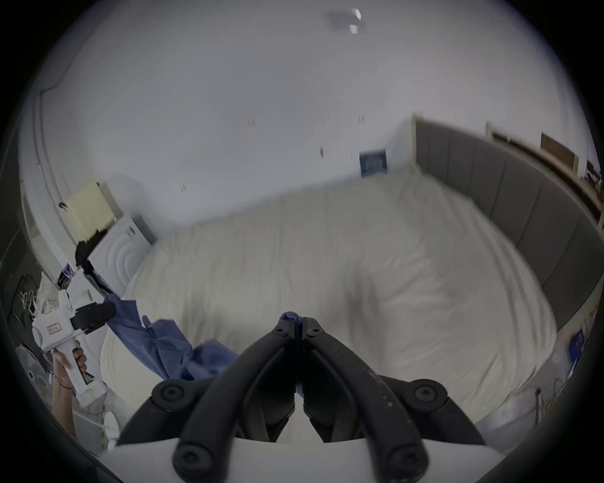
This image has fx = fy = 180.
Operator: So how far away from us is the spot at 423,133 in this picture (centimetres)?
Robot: That's 69.9 centimetres.
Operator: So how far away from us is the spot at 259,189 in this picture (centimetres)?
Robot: That's 110.2 centimetres.
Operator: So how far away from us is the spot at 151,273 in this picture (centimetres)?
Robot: That's 79.8 centimetres.
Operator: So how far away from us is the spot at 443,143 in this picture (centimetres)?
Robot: That's 57.0 centimetres.
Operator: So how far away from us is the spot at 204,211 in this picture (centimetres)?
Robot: That's 117.8 centimetres.
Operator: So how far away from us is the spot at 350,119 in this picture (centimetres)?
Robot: That's 84.2 centimetres.
